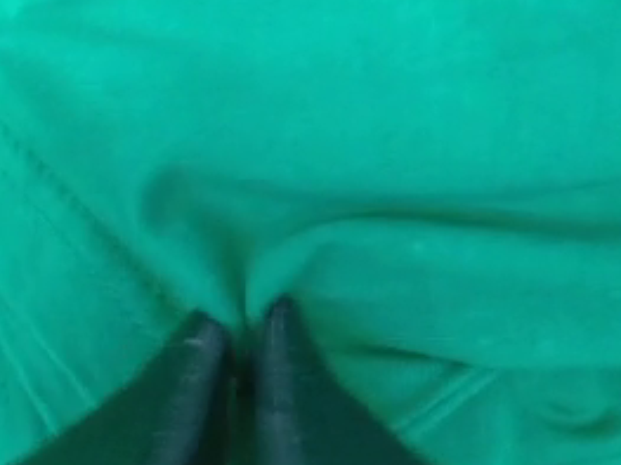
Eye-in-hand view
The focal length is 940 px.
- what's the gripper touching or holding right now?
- a pinch of green fabric
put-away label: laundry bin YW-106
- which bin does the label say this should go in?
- laundry bin YW-106
- What's the depth of the point at [463, 27] in this frame (inches)?
- Roughly 5.7 in.
- Estimate, in the real 3D scene, the distance from the green t-shirt located at [463, 105] to the point at [362, 208]. (Unit: inches)
- Roughly 0.9 in.
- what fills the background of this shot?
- it's all green cloth with folds and creases, filling the whole view.
- is the point at [463, 364] closer than 4 in to the camera
True or false?
- False.
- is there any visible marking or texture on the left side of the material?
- yeah, there are diagonal lines that look like stitching or seams.
- What is the depth value of the green t-shirt located at [463, 105] (inches)?
- Roughly 5.7 in.
